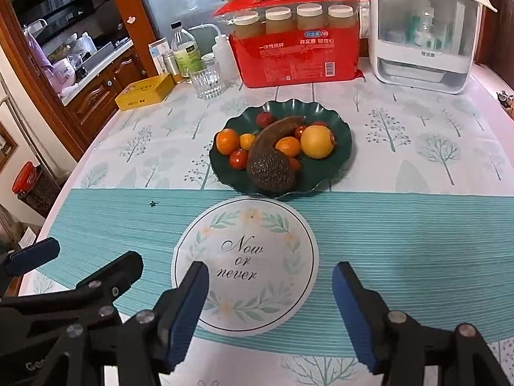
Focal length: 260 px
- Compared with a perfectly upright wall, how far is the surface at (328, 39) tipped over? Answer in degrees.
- about 5°
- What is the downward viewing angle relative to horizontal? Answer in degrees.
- about 50°
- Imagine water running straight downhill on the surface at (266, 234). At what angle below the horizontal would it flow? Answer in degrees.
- about 1°
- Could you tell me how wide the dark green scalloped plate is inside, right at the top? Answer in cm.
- about 22.5 cm
